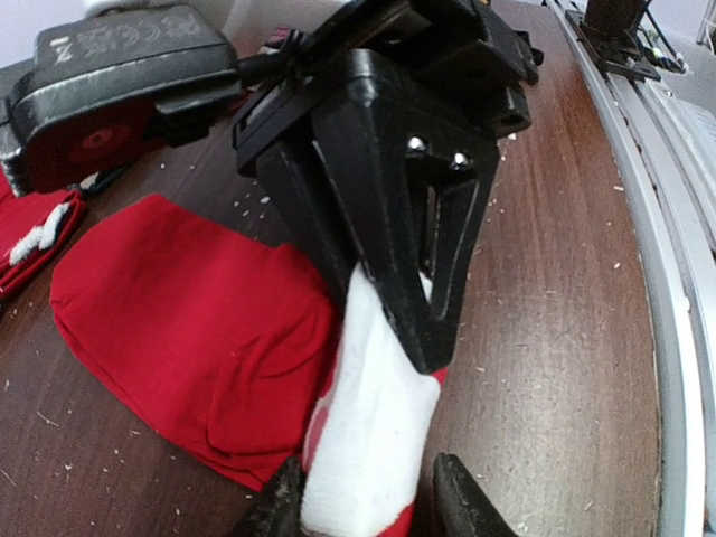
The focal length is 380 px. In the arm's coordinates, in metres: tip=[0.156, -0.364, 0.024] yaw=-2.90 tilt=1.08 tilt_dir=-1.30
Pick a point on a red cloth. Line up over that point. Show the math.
Red cloth: at (205, 324)
Spot straight below the gripper: (371, 471)
Offset right in the picture ≈ -0.064 m
Offset up in the picture ≈ 0.051 m
Picture right, in the arm's axes = (cos(yaw), sin(yaw)) = (cos(-2.90), sin(-2.90)) = (-0.971, -0.239)
Picture up, in the arm's axes = (-sin(yaw), cos(yaw)) = (0.239, -0.971)
Move = offset right × picture right + offset up × picture up = -0.064 × (-0.971, -0.239) + 0.051 × (0.239, -0.971) = (0.074, -0.034) m
Goal = tip + move = (0.156, -0.364) + (0.074, -0.034) = (0.230, -0.398) m
Length of the move = √(0.074² + (-0.034)²) = 0.081 m
Lined up before moving (within 0.02 m)? 0.081 ≥ 0.02, so no
